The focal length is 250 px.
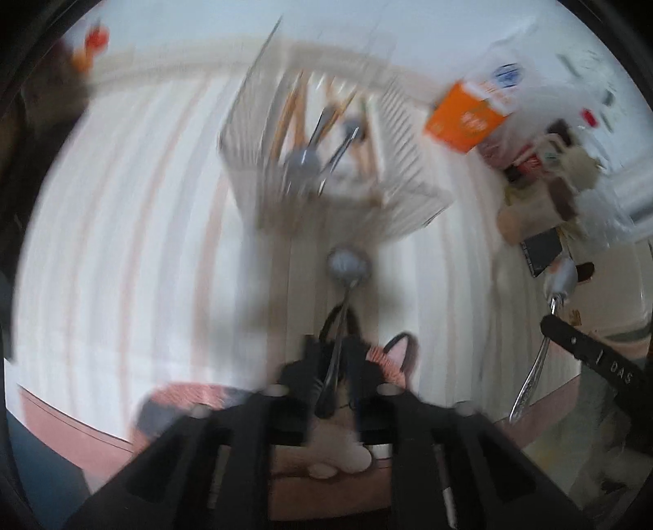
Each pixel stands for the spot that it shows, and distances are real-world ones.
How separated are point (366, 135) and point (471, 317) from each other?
250mm

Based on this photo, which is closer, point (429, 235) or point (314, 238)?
point (314, 238)

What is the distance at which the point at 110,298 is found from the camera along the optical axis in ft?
0.540

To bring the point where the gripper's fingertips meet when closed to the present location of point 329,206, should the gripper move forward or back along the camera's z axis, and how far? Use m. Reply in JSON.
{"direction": "forward", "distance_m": 0.047}

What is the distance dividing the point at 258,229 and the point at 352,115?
199 mm

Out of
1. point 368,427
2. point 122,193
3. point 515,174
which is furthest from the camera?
point 515,174

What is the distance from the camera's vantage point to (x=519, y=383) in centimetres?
26.0

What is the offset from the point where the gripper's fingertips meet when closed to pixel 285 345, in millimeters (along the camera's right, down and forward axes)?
(-34, 23, 67)

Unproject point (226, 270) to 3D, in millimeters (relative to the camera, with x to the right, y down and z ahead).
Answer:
(-84, -3, 199)

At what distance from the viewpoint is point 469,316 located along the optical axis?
0.255 meters

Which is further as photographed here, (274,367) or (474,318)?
(474,318)

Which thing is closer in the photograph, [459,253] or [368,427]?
[368,427]

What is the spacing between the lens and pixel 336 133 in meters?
0.260

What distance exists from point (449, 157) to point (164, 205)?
0.365 metres

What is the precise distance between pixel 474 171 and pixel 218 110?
0.363 meters

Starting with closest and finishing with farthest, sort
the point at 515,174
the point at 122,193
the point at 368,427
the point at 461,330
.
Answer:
1. the point at 368,427
2. the point at 122,193
3. the point at 461,330
4. the point at 515,174

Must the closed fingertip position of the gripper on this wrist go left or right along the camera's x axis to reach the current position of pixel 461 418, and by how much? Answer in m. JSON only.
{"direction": "right", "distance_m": 0.043}

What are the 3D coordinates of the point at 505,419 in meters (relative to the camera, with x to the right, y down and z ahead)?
(0.250, 0.203, 0.243)

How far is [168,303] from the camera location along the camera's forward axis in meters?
0.180

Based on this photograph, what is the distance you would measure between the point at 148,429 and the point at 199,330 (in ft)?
0.354

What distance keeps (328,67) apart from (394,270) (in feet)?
0.979

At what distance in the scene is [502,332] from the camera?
26.5cm

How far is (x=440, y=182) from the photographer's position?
0.287 m

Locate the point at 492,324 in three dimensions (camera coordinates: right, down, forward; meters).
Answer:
(0.208, 0.063, 0.263)

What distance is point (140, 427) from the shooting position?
14.2cm

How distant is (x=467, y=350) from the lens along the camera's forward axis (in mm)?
245

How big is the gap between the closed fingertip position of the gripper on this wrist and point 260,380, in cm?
9.4
